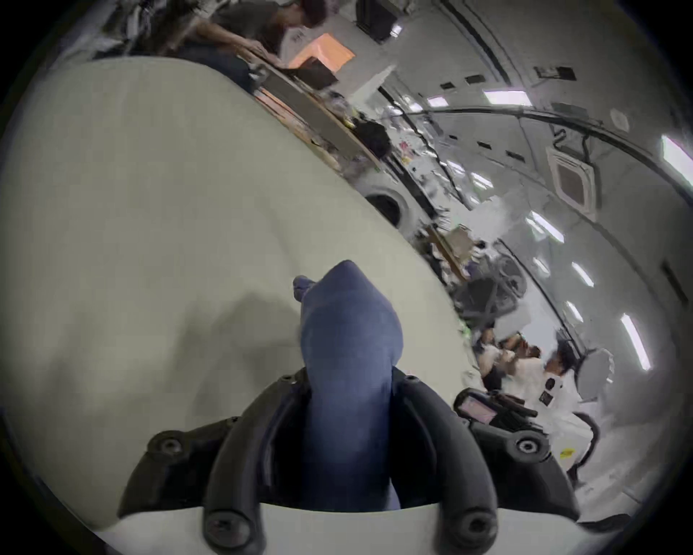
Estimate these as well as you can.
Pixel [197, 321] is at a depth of 14.0 centimeters.
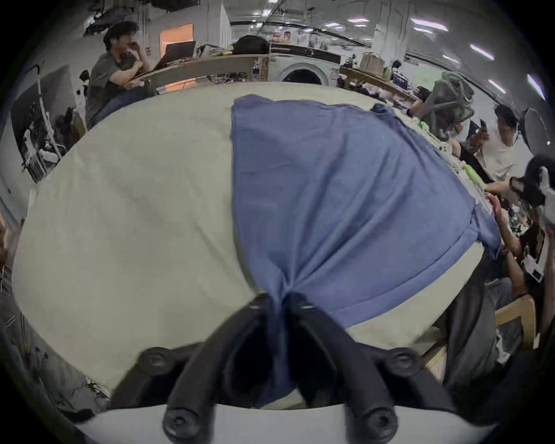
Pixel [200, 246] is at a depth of 13.0 centimeters.
